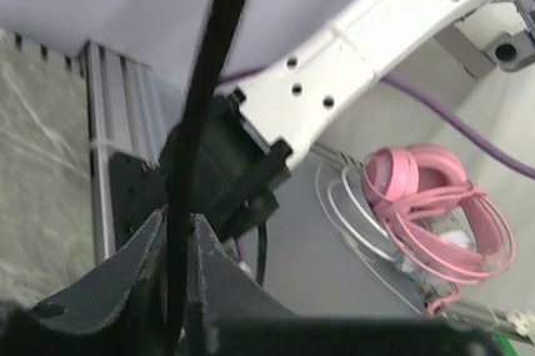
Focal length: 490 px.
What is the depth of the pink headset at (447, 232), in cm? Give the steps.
True size ≈ 19.3 cm
Edges: (401, 148), (476, 283)
Apparent size = √((476 - 401)² + (283 - 148)²) = 154 px
Distance = focal length × true size / apparent size = 490 × 19.3 / 154 = 61.4 cm
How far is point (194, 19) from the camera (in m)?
0.603
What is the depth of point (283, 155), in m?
0.310
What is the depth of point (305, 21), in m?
0.637
